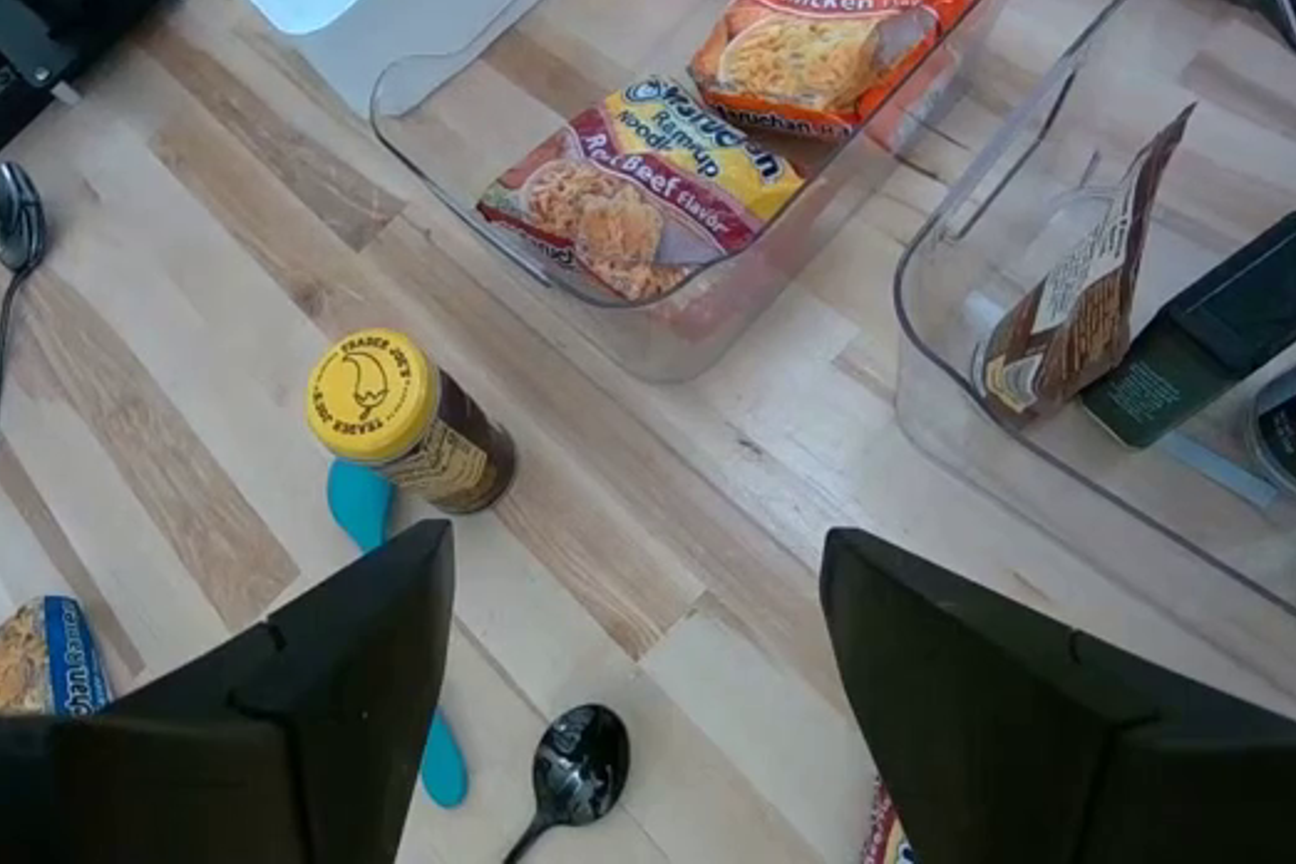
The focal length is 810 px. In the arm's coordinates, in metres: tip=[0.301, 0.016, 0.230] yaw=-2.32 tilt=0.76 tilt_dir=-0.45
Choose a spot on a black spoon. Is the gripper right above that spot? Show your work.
Black spoon: at (584, 748)
Where the gripper would land: (756, 670)
Offset right in the image ≈ -0.065 m
Offset up in the image ≈ -0.029 m
Image right, in the arm's axes = (cos(yaw), sin(yaw)) = (cos(-2.32), sin(-2.32)) = (-0.681, -0.732)
Image up, in the arm's axes = (-sin(yaw), cos(yaw)) = (0.732, -0.681)
Move = offset right × image right + offset up × image up = -0.065 × (-0.681, -0.732) + (-0.029) × (0.732, -0.681) = (0.023, 0.067) m
Target = tip + move = (0.301, 0.016) + (0.023, 0.067) = (0.324, 0.083) m
Distance to move = √(0.023² + 0.067²) = 0.071 m
Lined up (within 0.02 m)? 0.071 ≥ 0.02, so no
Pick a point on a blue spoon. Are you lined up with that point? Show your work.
Blue spoon: at (348, 505)
Where the gripper would land: (756, 670)
Offset right in the image ≈ -0.183 m
Offset up in the image ≈ 0.077 m
Image right, in the arm's axes = (cos(yaw), sin(yaw)) = (cos(-2.32), sin(-2.32)) = (-0.681, -0.732)
Image up, in the arm's axes = (-sin(yaw), cos(yaw)) = (0.732, -0.681)
Move = offset right × image right + offset up × image up = -0.183 × (-0.681, -0.732) + 0.077 × (0.732, -0.681) = (0.181, 0.082) m
Target = tip + move = (0.301, 0.016) + (0.181, 0.082) = (0.482, 0.098) m
Distance to move = √(0.181² + 0.082²) = 0.199 m
Lined up (within 0.02 m)? 0.199 ≥ 0.02, so no
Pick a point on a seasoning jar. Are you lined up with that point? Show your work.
Seasoning jar: at (398, 418)
Where the gripper would land: (756, 670)
Offset right in the image ≈ -0.110 m
Offset up in the image ≈ 0.080 m
Image right, in the arm's axes = (cos(yaw), sin(yaw)) = (cos(-2.32), sin(-2.32)) = (-0.681, -0.732)
Image up, in the arm's axes = (-sin(yaw), cos(yaw)) = (0.732, -0.681)
Move = offset right × image right + offset up × image up = -0.110 × (-0.681, -0.732) + 0.080 × (0.732, -0.681) = (0.133, 0.026) m
Target = tip + move = (0.301, 0.016) + (0.133, 0.026) = (0.434, 0.042) m
Distance to move = √(0.133² + 0.026²) = 0.136 m
Lined up (within 0.02 m)? 0.136 ≥ 0.02, so no
